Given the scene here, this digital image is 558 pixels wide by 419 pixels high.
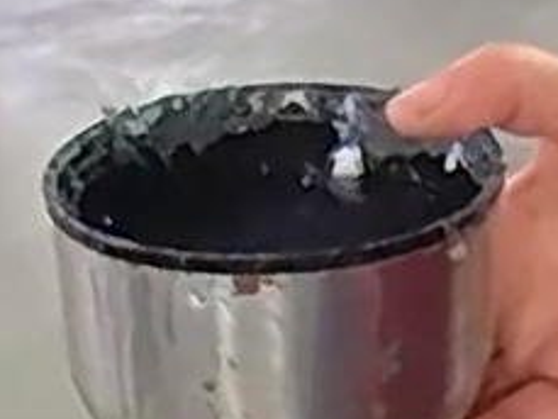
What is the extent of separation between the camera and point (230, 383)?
280 mm

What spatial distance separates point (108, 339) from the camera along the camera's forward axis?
29.0 cm

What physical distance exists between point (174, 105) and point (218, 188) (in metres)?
0.024

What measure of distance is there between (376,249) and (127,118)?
96 millimetres

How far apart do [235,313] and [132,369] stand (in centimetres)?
3.0

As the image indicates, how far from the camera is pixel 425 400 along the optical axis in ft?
0.958

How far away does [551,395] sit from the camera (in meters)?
0.338

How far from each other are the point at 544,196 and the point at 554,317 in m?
0.031

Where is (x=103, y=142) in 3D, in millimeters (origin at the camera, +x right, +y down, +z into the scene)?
(-43, -16, 338)

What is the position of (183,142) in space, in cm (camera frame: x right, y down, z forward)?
(-2.5, -1.7, 35.5)

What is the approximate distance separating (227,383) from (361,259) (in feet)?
0.126

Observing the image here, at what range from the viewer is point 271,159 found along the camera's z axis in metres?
0.360

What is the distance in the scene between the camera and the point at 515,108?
0.327 meters

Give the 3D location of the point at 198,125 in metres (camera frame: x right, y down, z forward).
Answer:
(-0.021, -0.022, 0.356)

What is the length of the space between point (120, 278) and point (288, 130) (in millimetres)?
94

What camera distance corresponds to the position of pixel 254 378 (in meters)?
0.280

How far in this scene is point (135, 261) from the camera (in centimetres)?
27.5

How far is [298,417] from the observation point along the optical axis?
0.933 feet
